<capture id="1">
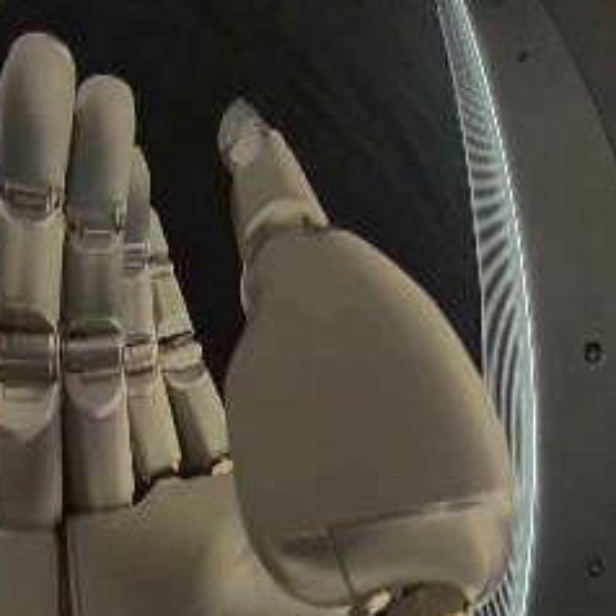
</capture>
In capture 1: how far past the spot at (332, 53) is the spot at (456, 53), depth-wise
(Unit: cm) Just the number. 89
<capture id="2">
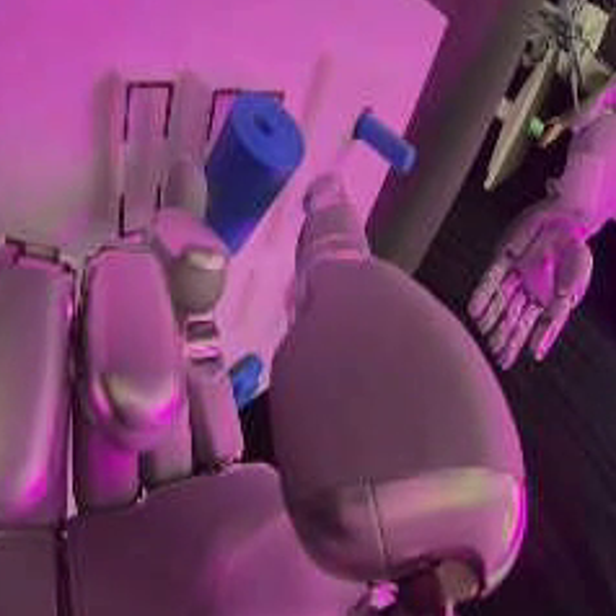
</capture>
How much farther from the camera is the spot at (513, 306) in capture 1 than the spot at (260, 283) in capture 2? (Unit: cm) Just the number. 106
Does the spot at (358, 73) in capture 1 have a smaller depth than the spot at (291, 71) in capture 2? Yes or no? No
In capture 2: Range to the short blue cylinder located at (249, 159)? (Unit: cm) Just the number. 12
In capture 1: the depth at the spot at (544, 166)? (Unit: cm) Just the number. 131
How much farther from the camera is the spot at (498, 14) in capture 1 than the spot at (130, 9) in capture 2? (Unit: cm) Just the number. 150
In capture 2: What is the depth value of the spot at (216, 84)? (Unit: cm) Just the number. 12
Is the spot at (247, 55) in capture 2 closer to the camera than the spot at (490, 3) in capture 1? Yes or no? Yes
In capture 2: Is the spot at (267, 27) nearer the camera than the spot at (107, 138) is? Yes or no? No
